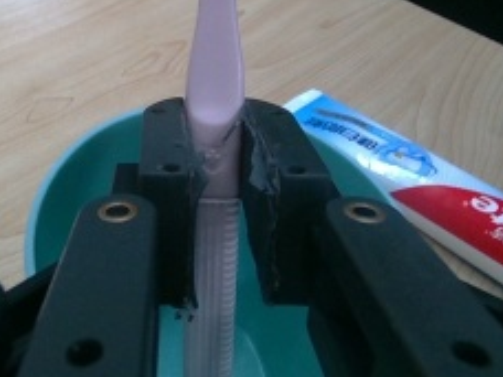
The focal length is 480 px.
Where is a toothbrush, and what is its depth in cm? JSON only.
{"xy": [212, 100], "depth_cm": 9.2}
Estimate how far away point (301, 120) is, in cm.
27.4
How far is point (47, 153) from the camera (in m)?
0.245
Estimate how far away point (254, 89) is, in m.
0.310
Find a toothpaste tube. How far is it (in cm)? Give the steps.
Position in the image: (464, 212)
Edges: (448, 246), (484, 183)
Size in pixels = √((484 − 448)² + (246 − 183)²) = 73 px
Physical size ≈ 3.5 cm
Distance from the camera = focal length × physical size / size in pixels = 480 × 3.5 / 73 = 23.0 cm
